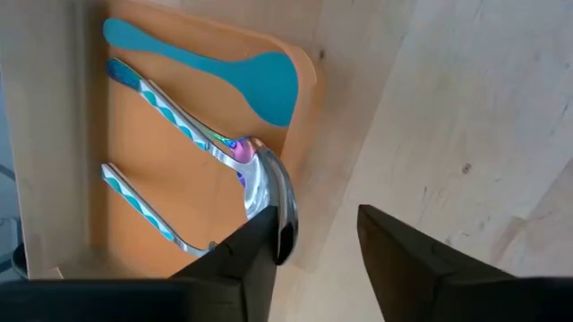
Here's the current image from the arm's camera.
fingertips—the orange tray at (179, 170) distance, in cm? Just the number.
15.1
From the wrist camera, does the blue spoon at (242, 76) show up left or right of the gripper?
left
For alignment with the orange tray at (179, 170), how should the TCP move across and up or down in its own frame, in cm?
left by 9.6, down by 2.7
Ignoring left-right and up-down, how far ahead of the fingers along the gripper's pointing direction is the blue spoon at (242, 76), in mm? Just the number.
91
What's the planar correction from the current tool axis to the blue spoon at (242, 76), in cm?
left by 3.9, up by 4.5
